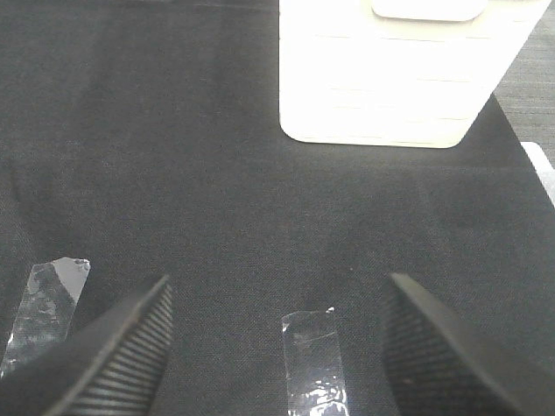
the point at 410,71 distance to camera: 16 in
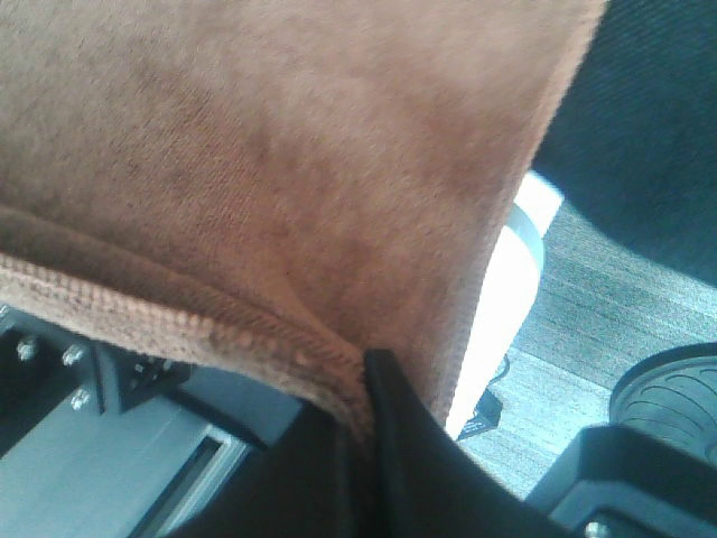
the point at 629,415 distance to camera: 40 in
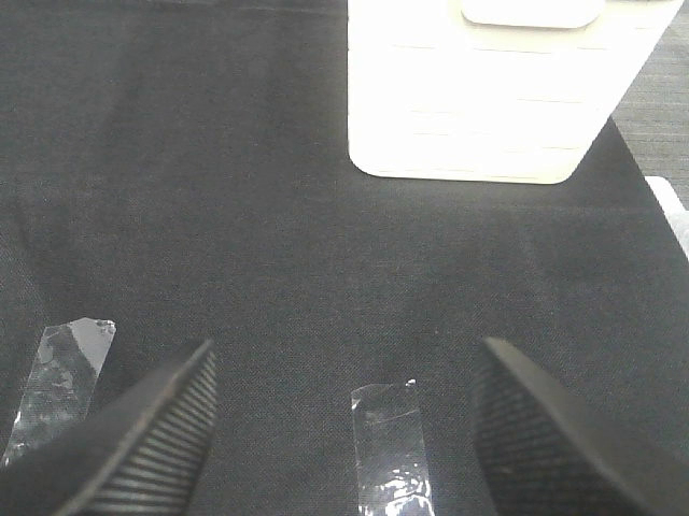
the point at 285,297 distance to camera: 16 in
